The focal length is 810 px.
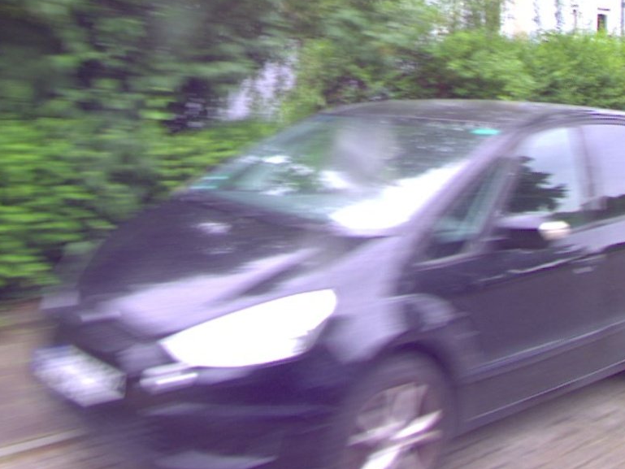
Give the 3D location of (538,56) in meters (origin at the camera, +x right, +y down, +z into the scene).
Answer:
(3.58, -2.75, 12.97)

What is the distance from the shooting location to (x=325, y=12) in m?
7.33

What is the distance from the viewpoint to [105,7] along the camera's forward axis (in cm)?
650

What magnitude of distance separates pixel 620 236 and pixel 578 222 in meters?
0.28

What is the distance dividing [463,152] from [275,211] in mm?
886

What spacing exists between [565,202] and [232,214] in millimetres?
1787

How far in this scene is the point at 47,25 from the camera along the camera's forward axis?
6089 mm

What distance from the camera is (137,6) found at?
6416 mm

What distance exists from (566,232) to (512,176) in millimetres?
511

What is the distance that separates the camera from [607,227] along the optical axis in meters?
4.20

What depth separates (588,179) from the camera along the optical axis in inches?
166

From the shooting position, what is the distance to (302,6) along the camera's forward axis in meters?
7.22

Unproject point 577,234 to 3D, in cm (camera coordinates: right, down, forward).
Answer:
(130, -1, 413)

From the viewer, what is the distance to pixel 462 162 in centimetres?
356

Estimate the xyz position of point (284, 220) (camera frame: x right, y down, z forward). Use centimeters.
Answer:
(-13, -7, 365)

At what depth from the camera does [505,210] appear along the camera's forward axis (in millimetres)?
3654
